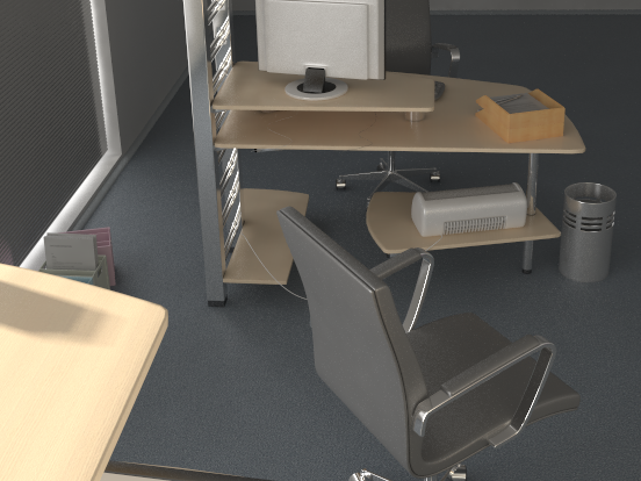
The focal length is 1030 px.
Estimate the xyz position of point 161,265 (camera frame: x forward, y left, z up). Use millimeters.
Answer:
(4608, 710, -111)

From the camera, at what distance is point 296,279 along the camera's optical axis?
4.47 metres

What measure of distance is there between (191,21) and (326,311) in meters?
1.47

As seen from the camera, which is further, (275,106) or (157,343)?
(275,106)

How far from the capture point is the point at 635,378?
3.79m

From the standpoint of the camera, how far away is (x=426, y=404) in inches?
99.0

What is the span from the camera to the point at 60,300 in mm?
1464

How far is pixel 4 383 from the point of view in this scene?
50.6 inches

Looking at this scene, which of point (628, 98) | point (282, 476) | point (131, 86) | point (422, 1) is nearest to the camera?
point (282, 476)

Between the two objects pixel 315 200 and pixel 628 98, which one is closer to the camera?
pixel 315 200

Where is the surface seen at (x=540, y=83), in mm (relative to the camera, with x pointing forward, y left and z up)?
(6653, -1422, 1019)

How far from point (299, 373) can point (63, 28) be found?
2.14 m

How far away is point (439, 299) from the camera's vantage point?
4301 millimetres

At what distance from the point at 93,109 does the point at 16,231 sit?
115 centimetres

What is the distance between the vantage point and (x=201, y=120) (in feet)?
12.8

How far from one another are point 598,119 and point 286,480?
3.55 meters

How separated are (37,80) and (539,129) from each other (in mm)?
2222

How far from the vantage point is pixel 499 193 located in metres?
4.17

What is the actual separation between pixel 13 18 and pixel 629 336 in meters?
2.82

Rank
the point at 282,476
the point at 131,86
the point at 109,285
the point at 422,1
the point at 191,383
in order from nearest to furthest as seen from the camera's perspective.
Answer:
the point at 282,476 → the point at 191,383 → the point at 109,285 → the point at 422,1 → the point at 131,86

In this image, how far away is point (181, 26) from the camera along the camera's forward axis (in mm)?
6884

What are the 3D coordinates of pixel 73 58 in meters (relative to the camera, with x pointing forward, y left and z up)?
(5.01, 1.22, 0.90)

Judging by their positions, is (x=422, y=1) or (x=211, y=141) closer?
(x=211, y=141)
